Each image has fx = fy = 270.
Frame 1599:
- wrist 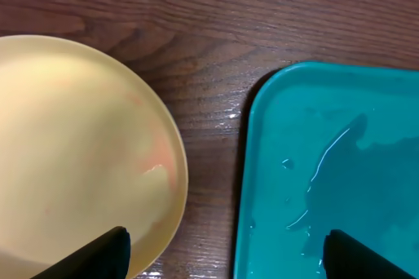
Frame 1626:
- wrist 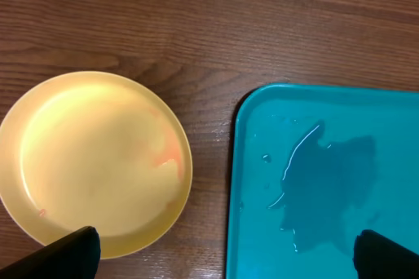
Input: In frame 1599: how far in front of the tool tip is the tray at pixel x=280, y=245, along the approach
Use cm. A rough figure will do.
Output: 10 cm
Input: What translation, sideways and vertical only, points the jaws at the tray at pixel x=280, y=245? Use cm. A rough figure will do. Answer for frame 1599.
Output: 5 cm right, 11 cm down
